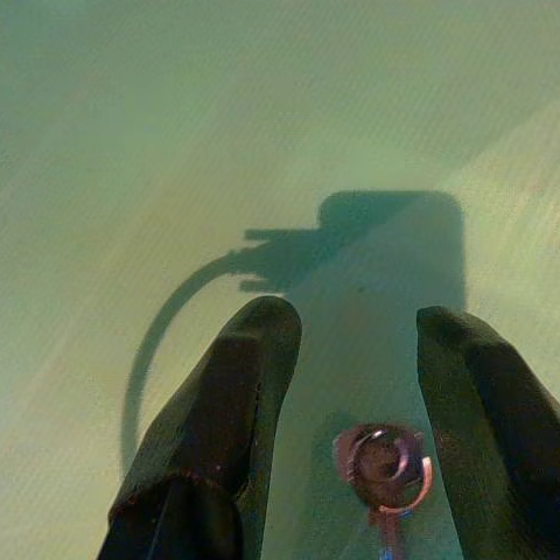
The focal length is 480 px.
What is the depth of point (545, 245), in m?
0.127
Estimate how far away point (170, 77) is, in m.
0.171
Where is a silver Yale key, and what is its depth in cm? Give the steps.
Pixel: (379, 460)
Endpoints: (360, 499), (432, 475)
Apparent size = sqrt((432 - 360)^2 + (499 - 475)^2) = 76 px
Actual size ≈ 1.8 cm
Depth = focal length * actual size / apparent size = 480 * 1.8 / 76 = 11.4 cm
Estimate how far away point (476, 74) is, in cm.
14.6
